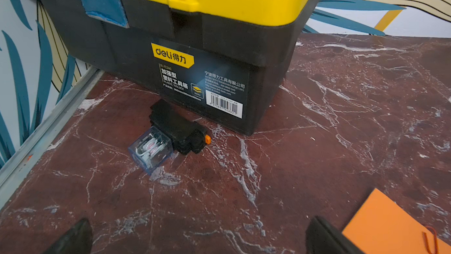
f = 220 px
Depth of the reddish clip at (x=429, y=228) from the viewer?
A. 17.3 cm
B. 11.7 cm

A. 17.3 cm

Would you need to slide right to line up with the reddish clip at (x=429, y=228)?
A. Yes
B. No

A. Yes

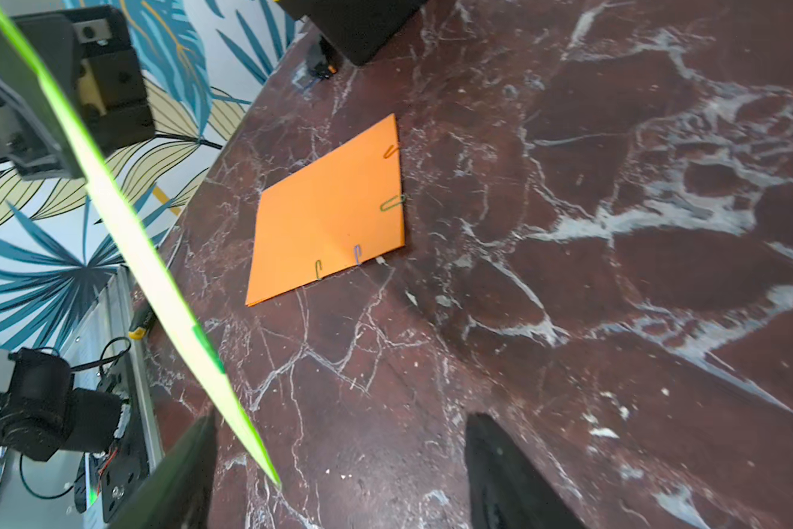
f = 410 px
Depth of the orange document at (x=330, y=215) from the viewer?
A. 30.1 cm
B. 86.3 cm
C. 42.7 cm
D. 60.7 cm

C. 42.7 cm

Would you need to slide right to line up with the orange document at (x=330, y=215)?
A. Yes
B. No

B. No

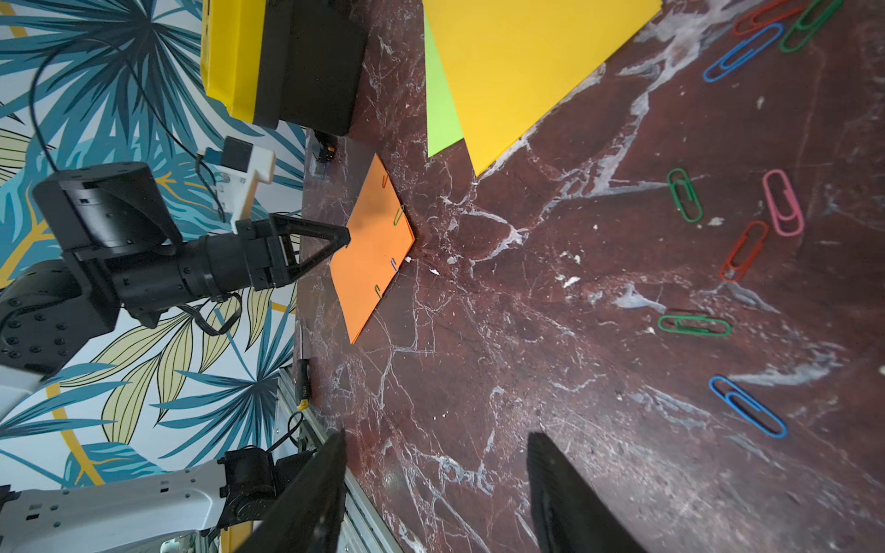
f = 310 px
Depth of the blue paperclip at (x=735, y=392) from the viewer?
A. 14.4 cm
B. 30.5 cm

A. 14.4 cm

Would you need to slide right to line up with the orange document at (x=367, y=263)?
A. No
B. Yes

A. No

